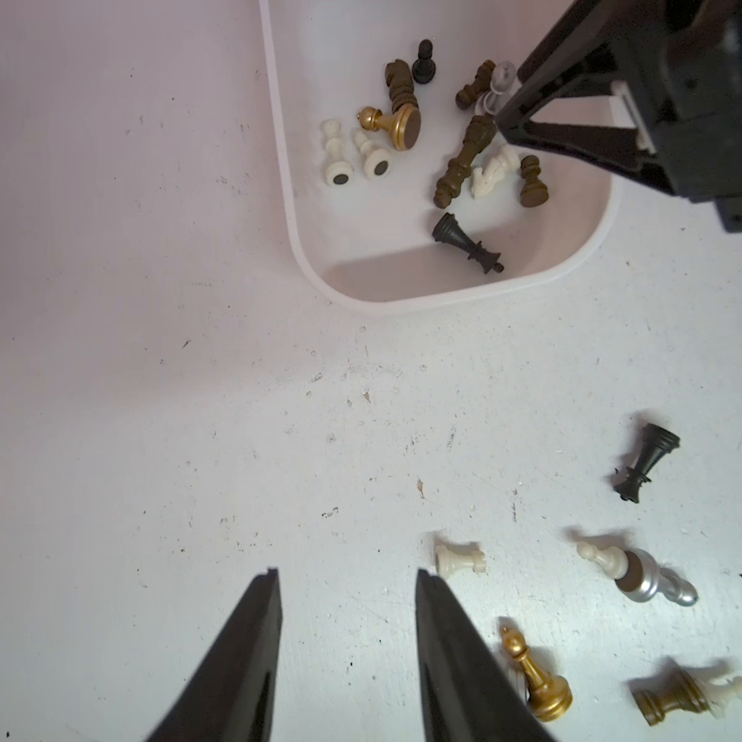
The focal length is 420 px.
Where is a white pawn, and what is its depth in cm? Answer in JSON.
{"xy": [339, 171], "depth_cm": 27.0}
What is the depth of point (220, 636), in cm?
7.4
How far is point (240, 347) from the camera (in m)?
0.287
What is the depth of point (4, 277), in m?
0.326
